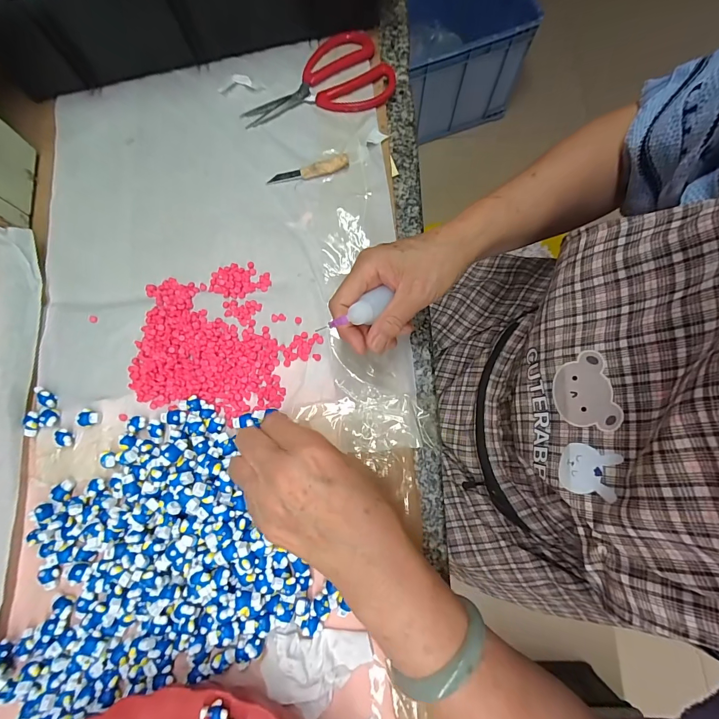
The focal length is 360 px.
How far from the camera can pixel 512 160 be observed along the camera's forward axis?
1.584m

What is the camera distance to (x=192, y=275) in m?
0.358

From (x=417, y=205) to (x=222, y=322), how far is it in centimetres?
22.8

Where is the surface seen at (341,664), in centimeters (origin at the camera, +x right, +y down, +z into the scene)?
(-1.4, 23.6, 27.0)

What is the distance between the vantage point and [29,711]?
26.5 centimetres

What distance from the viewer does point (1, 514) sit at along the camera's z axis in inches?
11.80

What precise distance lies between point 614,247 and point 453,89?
3.928 ft

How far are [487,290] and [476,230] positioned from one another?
0.193 m

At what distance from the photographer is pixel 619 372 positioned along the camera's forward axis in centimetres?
22.7

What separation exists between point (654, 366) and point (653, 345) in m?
0.012

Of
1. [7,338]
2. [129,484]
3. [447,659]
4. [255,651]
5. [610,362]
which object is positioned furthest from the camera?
[7,338]

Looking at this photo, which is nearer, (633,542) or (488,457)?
(633,542)

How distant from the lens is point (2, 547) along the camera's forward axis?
297 millimetres

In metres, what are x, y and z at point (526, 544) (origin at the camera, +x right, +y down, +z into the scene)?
(0.168, 0.188, 0.359)

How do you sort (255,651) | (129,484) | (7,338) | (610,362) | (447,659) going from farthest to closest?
(7,338) > (129,484) > (255,651) > (610,362) > (447,659)

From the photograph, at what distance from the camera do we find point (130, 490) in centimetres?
29.2

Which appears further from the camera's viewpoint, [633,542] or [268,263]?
[268,263]

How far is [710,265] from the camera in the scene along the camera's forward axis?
197mm

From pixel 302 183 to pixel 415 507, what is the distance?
33.3 centimetres

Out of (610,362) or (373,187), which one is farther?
(373,187)

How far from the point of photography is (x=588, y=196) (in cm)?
33.1

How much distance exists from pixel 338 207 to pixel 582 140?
0.224 m

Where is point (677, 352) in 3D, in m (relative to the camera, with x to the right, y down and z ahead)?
(0.178, -0.004, 0.202)
